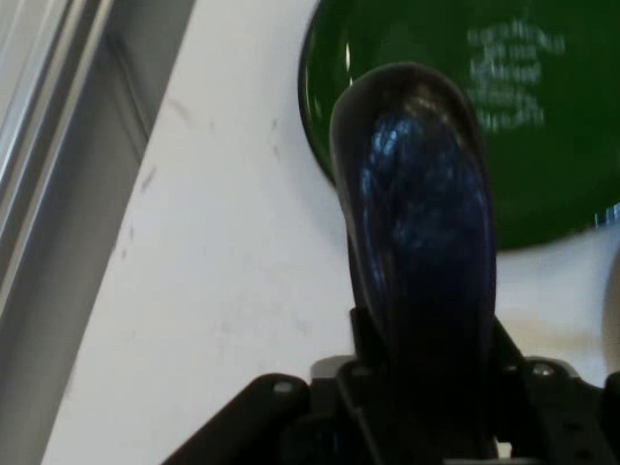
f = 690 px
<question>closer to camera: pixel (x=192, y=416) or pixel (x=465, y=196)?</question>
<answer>pixel (x=465, y=196)</answer>
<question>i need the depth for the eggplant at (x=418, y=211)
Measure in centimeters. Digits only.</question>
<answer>14.7</answer>
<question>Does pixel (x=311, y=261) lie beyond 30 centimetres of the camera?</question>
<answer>yes</answer>
